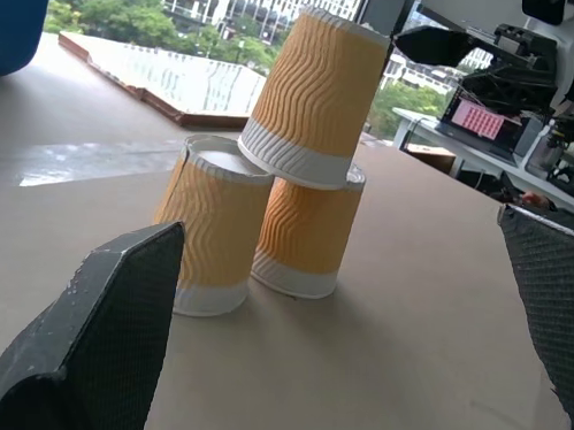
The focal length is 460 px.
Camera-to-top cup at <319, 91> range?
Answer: about 24.3 cm
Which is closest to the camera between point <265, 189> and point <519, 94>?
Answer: point <265, 189>
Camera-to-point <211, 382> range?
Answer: about 21.4 cm
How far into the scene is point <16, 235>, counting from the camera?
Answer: about 26.0 cm
